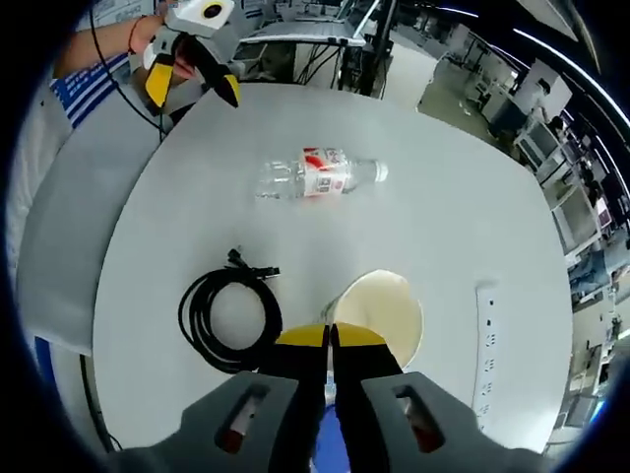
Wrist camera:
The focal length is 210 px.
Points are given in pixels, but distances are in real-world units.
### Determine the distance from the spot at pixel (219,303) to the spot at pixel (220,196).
Roughly 13.9 cm

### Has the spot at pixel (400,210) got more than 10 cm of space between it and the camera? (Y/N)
Y

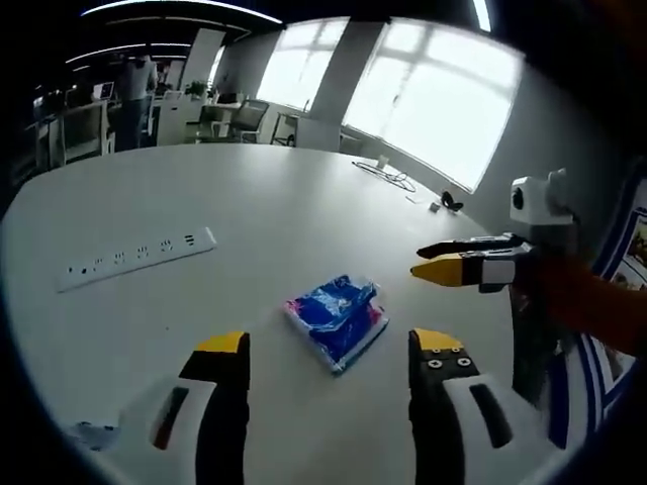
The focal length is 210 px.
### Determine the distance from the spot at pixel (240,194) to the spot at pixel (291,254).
Roughly 21.4 cm

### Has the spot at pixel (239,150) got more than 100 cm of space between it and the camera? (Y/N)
N

